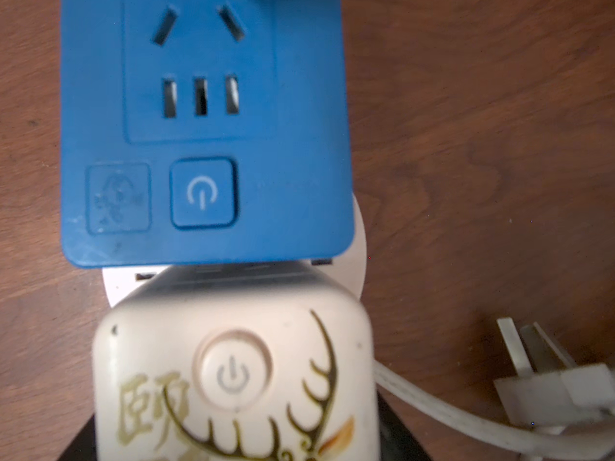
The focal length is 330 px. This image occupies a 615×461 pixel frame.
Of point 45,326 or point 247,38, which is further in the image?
point 45,326

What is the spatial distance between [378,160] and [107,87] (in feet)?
0.383

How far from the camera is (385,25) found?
15.4cm

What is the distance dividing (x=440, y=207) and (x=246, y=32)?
0.119m

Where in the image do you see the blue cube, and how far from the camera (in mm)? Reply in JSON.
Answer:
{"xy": [204, 110], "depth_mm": 68}

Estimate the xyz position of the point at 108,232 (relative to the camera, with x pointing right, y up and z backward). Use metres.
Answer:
(-0.042, -0.001, -0.063)

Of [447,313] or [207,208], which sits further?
[447,313]

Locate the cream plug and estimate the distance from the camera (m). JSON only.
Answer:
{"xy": [234, 378], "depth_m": 0.059}

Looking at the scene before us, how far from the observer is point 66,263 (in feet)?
0.439

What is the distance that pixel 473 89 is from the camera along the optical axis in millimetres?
160

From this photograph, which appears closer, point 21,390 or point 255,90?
point 255,90

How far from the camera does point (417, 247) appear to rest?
15.8 centimetres

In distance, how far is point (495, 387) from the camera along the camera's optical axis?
0.533 ft

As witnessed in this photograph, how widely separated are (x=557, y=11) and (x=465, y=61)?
0.047 metres

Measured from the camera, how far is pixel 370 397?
0.218ft

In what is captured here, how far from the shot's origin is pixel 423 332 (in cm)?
15.8

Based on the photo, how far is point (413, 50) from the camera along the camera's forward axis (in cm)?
15.6

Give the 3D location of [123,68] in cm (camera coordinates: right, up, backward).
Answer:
(-4.1, 3.4, -6.5)

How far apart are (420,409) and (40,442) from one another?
16.8 cm
